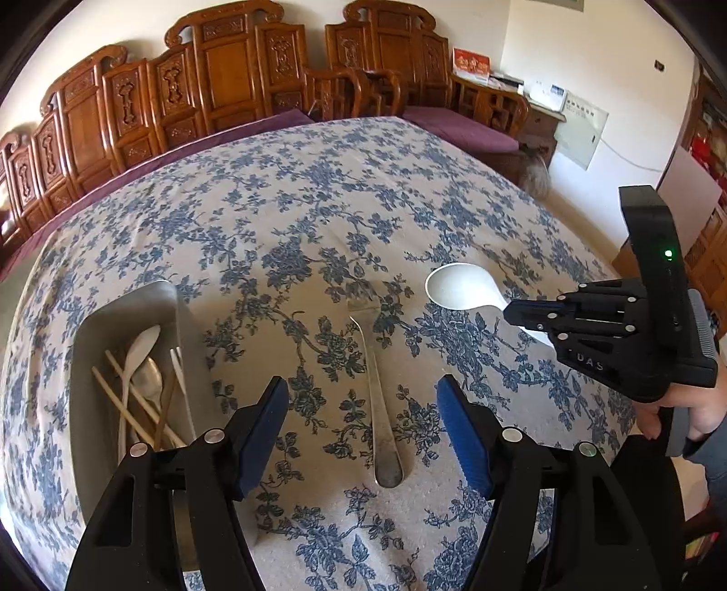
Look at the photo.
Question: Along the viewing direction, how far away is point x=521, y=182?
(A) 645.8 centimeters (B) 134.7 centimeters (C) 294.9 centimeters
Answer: B

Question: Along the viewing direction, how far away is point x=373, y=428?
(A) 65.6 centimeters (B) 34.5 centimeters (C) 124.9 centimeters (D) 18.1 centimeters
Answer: D

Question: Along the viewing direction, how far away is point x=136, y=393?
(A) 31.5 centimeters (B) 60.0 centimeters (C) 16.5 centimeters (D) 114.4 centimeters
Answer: C

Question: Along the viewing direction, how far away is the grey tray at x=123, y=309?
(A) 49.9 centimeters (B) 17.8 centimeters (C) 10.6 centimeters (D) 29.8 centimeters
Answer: B

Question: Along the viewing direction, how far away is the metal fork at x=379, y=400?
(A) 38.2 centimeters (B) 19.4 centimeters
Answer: B

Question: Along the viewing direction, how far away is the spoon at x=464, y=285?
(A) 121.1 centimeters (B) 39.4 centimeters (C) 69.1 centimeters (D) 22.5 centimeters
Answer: D

